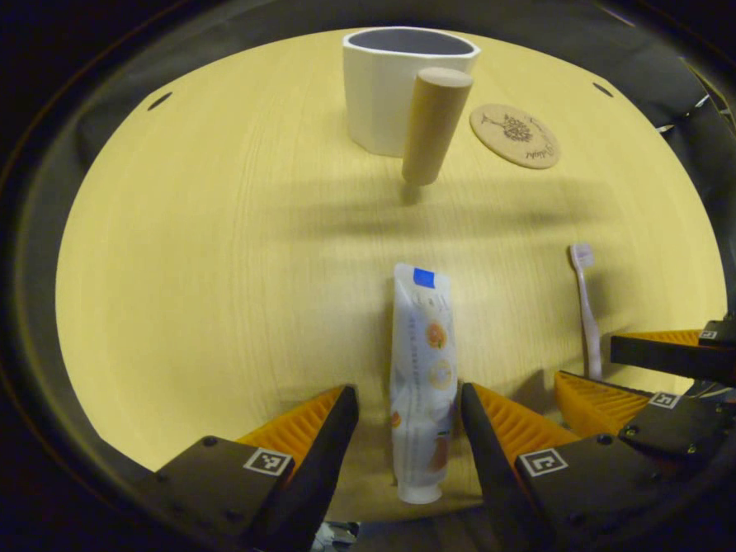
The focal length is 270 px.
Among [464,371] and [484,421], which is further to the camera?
[464,371]

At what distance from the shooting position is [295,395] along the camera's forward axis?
5.46 inches

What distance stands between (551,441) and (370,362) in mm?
104

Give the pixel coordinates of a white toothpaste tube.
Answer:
(421, 376)

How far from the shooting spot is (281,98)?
18.0 centimetres

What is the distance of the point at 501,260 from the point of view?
0.149 m

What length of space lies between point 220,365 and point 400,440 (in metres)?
0.121

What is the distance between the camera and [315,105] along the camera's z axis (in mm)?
178

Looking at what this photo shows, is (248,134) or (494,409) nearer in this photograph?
(494,409)

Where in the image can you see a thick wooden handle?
[433, 125]

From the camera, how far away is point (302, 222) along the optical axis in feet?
0.530

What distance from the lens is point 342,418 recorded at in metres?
0.107

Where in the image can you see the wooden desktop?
(213,268)

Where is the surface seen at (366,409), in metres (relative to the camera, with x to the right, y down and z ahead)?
(-0.004, 0.088, 0.136)

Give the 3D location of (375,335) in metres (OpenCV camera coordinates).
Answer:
(0.003, 0.038, 0.144)

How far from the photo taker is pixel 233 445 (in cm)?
6.8

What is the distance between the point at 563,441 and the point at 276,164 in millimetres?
242

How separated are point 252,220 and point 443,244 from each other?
0.126m

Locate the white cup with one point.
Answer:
[392,87]

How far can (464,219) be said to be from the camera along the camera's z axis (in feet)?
0.509

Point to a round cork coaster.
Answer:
(514, 134)

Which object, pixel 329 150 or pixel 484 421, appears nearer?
pixel 484 421
